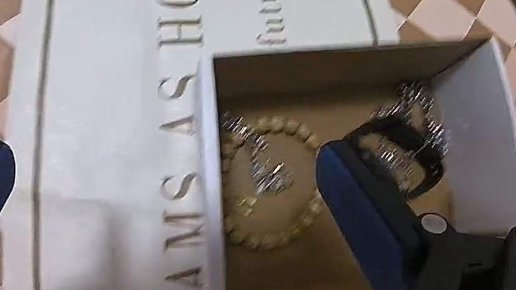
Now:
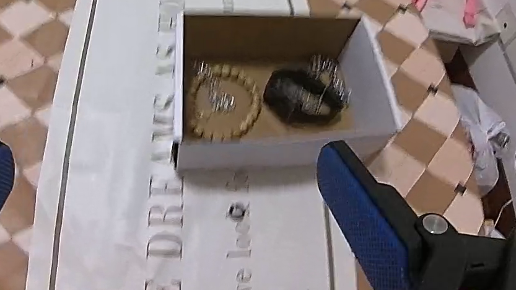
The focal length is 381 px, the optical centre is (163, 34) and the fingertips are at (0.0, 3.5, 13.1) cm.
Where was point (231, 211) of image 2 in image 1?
out of view
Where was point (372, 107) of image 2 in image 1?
[484, 165]
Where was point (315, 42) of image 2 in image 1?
[413, 67]
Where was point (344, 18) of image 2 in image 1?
[459, 38]
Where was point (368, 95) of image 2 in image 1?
[480, 146]
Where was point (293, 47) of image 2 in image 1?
[374, 76]
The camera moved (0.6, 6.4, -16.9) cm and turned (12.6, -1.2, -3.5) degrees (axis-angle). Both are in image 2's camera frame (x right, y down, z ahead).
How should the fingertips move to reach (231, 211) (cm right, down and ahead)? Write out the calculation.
In image 1: out of view, so can't triangulate
Depth ≈ 28.4 cm
Right of the camera ≈ 5.5 cm
Down from the camera ≈ 14.5 cm
Offset = (right, down, depth) - fingertips = (5.5, 14.5, 28.4) - (0.0, 3.5, 13.1) = (5.5, 11.0, 15.3) cm
Between the fingers? no
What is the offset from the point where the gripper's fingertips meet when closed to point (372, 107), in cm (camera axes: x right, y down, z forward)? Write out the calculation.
In image 1: (484, 165)
Lens distortion: too large to triangulate
Depth ≈ 29.5 cm
Right of the camera ≈ 18.4 cm
Down from the camera ≈ 6.4 cm
Offset = (right, down, depth) - fingertips = (18.4, 6.4, 29.5) - (0.0, 3.5, 13.1) = (18.4, 2.9, 16.4) cm
Between the fingers? no
